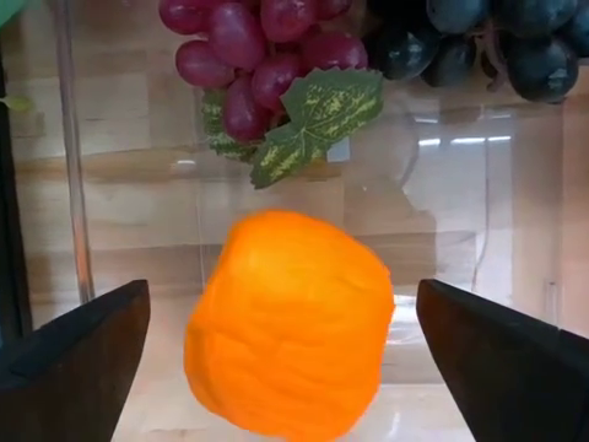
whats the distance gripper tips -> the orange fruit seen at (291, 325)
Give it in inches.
0.3
